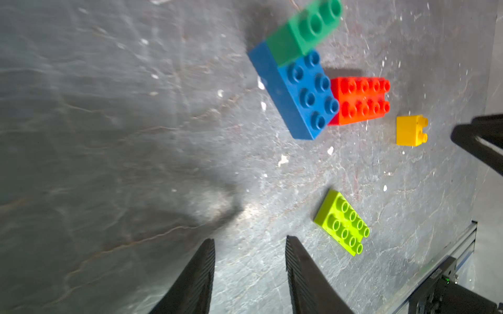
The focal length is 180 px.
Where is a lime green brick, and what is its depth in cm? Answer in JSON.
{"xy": [313, 23], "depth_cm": 7.8}
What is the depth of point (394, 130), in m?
0.206
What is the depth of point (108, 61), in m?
0.076
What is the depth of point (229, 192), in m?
0.109
